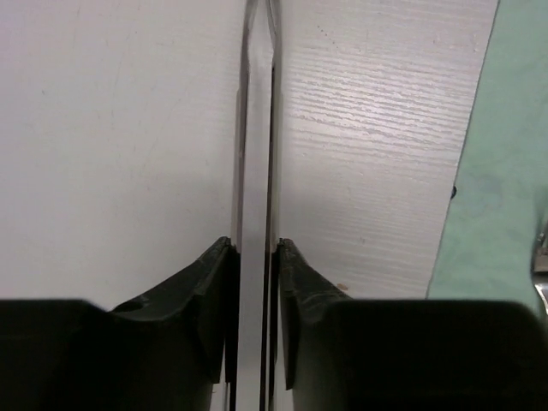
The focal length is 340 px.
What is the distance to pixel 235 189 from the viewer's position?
0.193 metres

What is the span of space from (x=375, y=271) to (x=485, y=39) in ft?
0.431

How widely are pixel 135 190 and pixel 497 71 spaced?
206 millimetres

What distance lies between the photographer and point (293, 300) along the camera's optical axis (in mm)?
80

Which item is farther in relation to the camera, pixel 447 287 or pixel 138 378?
pixel 447 287

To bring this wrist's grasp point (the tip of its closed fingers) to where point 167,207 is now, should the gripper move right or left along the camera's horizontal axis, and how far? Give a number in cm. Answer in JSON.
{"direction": "left", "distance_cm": 5.4}

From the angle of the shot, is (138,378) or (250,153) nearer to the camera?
(138,378)

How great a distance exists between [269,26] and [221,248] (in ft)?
0.408

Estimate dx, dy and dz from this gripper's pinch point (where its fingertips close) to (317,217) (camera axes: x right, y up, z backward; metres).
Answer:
(0.033, 0.012, -0.040)

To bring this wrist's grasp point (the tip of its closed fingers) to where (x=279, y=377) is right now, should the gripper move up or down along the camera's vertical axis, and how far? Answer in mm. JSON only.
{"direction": "down", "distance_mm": 86}

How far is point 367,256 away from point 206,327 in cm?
11.9

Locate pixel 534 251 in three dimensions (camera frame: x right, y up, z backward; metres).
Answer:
(0.142, -0.023, -0.177)

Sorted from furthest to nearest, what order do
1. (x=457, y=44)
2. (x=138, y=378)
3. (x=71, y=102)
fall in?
1. (x=71, y=102)
2. (x=457, y=44)
3. (x=138, y=378)

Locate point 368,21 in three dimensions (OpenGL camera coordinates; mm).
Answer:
(52, 97, -172)

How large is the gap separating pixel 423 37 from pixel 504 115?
0.189 ft

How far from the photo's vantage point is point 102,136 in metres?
0.199

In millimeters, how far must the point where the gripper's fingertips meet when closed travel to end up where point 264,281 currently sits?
54

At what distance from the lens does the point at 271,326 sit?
20.1 cm

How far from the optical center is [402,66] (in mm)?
173

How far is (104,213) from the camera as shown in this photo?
0.205 meters

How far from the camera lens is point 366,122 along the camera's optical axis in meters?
0.179

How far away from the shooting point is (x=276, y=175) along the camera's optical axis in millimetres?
189

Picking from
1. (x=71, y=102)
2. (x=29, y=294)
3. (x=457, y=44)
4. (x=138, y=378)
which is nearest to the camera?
(x=138, y=378)

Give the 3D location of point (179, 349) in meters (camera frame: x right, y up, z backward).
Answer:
(-0.018, -0.029, -0.068)

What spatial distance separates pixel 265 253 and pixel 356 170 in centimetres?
6.9

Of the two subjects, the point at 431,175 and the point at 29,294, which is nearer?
the point at 431,175

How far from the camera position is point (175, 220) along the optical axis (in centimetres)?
20.0
